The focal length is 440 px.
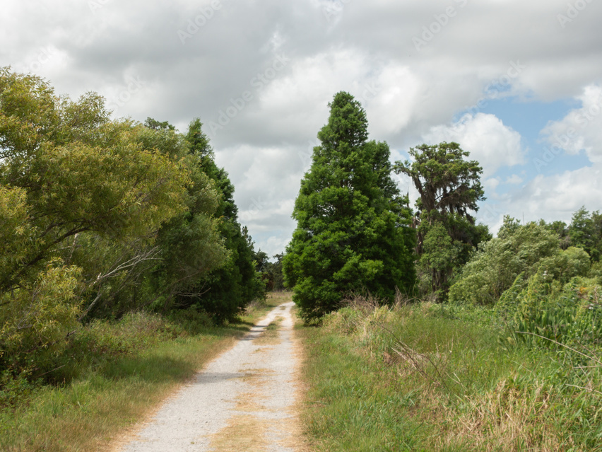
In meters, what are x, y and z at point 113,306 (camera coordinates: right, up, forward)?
(-8.15, -3.49, 19.09)

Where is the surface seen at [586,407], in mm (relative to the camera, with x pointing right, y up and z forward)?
(2936, -1865, 4655)

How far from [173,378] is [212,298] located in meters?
15.0

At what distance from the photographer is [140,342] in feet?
44.1

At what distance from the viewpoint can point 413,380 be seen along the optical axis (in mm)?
7419

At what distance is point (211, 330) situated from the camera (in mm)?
21261

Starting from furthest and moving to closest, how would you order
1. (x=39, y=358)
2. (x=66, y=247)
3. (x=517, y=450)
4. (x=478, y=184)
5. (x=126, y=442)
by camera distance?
(x=478, y=184), (x=66, y=247), (x=39, y=358), (x=126, y=442), (x=517, y=450)

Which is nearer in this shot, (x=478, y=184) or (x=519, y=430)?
(x=519, y=430)

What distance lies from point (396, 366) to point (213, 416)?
142 inches

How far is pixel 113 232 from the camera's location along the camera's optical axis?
1028 cm

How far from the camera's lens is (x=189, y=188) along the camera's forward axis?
21.7m

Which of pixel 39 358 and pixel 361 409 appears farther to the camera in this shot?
pixel 39 358

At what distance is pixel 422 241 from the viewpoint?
132 ft

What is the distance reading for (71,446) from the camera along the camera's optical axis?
17.3 ft

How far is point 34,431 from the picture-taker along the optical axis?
5437 millimetres

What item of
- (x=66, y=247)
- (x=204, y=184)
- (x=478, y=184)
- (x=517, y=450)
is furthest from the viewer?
(x=478, y=184)

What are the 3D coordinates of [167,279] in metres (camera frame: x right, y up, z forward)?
(-6.23, -2.49, 20.49)

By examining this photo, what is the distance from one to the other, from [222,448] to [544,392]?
12.5ft

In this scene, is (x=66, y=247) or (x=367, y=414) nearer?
(x=367, y=414)

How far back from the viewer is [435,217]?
132 feet

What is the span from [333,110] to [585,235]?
158 ft

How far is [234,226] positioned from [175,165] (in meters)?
18.7

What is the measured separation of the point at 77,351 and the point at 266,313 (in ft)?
119
